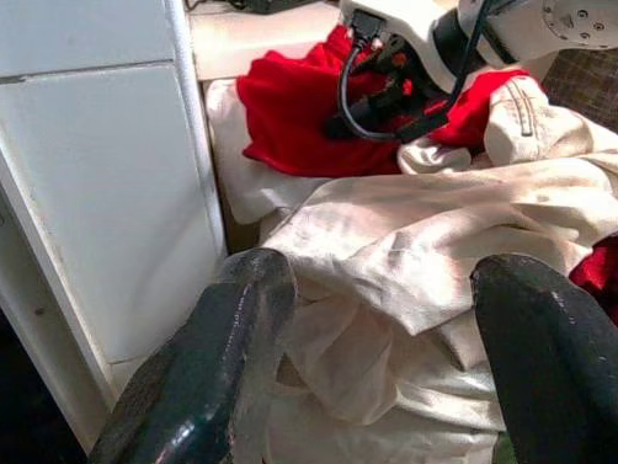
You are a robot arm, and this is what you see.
Of pixel (596, 81) and pixel (317, 235), which has the smaller depth? Pixel (317, 235)
How far would I have to move to get from pixel (478, 92) to pixel (139, 180) in a straight line? Approximately 280 mm
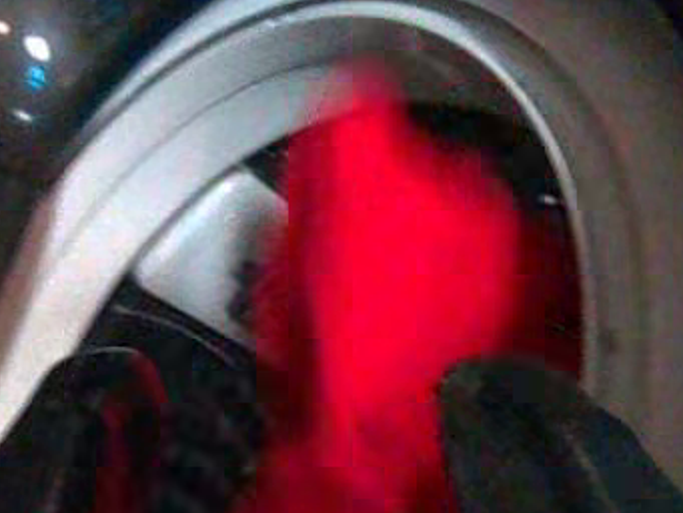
Of pixel (625, 227) and pixel (463, 49), which has the smaller depth? Pixel (625, 227)
How far would I have to move to get from pixel (637, 147) to pixel (463, 49) in a straight line? Approximately 109 mm
